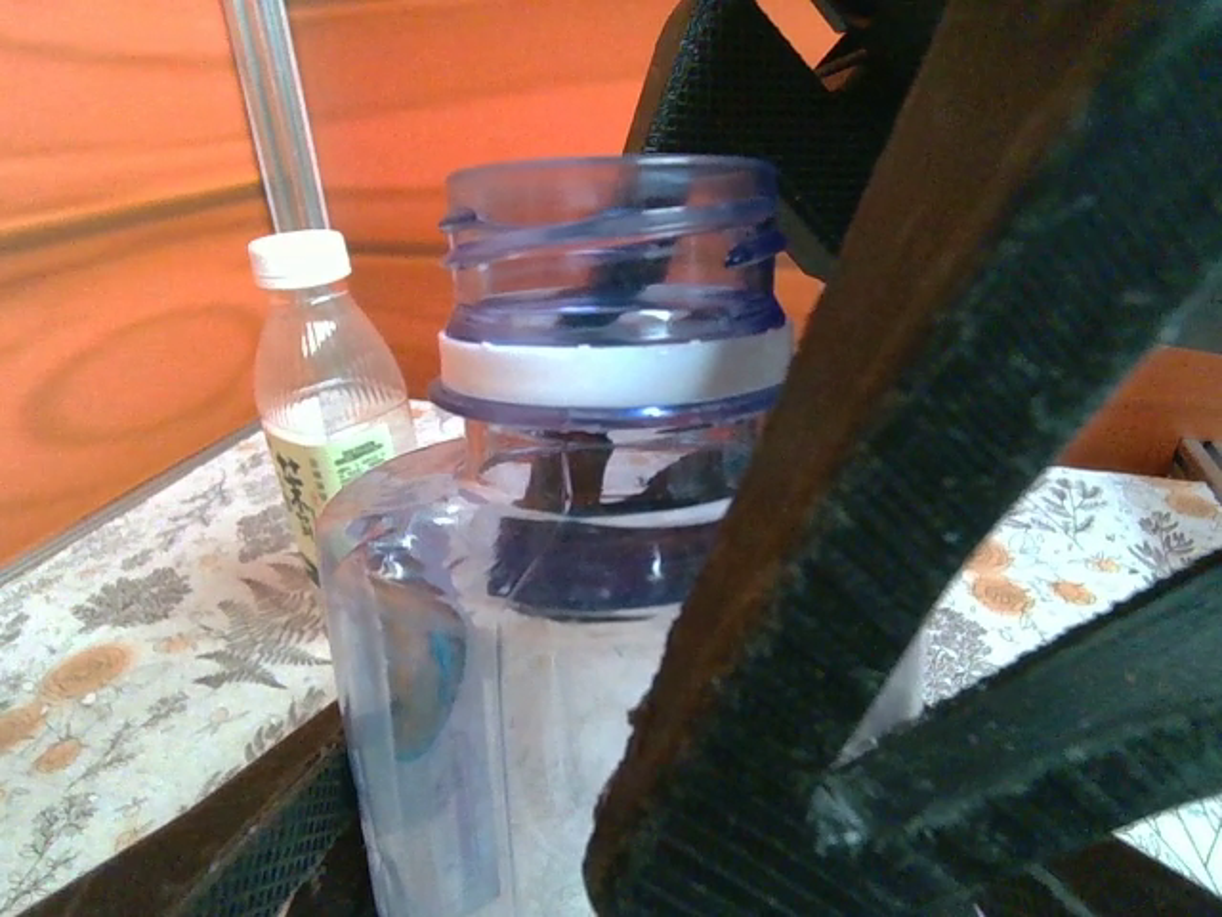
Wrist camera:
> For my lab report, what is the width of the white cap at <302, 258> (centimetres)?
2.5 cm.
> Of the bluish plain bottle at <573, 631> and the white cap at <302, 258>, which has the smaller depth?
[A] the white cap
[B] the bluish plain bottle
B
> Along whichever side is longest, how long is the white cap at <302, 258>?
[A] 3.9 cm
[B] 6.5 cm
A
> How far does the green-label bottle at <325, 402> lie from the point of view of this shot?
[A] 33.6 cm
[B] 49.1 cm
A
